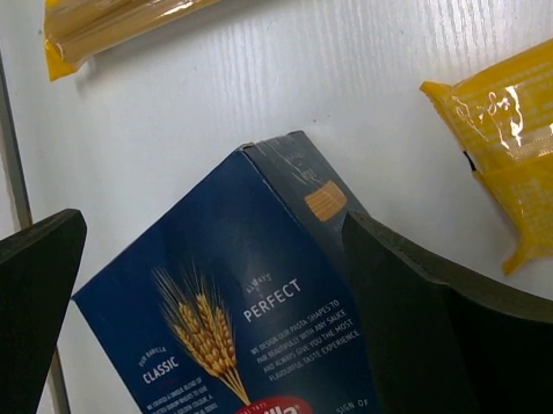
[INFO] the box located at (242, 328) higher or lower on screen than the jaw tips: lower
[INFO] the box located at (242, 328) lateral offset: 11 millimeters to the right
